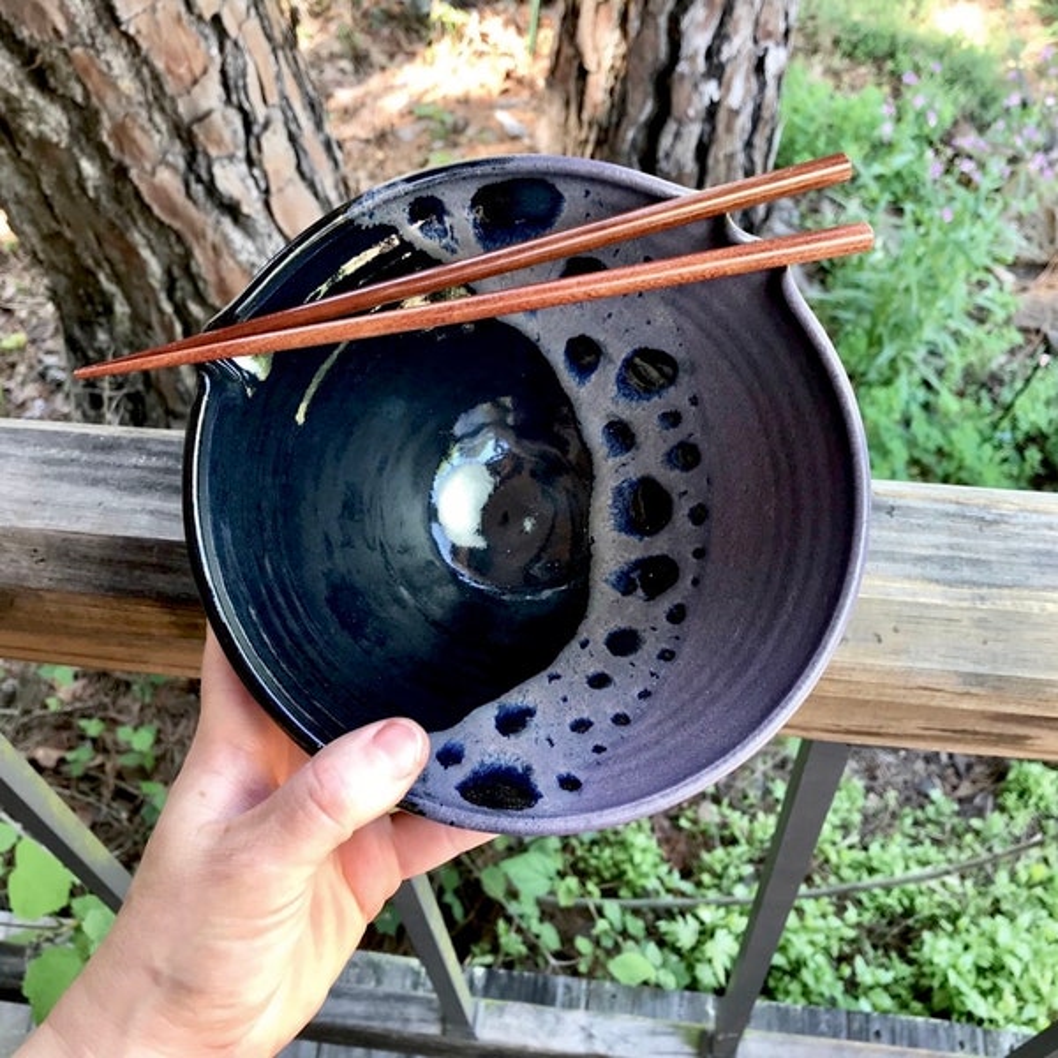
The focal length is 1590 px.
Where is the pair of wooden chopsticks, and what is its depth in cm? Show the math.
Location: (533, 254)
Edges: (74, 374), (864, 226)
Size in the image = sqrt((864 - 74)**2 + (374 - 226)**2) = 804 px
Actual size ~ 21.6 cm
Distance from the camera = focal length * actual size / size in the image = 1590 * 21.6 / 804 = 42.7 cm
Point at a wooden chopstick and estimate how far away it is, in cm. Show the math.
Location: (522, 295)
Edges: (78, 372), (868, 238)
Size in the image = sqrt((868 - 78)**2 + (372 - 238)**2) = 801 px
Actual size ~ 21.0 cm
Distance from the camera = focal length * actual size / size in the image = 1590 * 21.0 / 801 = 41.7 cm
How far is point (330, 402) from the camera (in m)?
0.49
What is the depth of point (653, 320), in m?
0.48
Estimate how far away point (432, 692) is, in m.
0.47
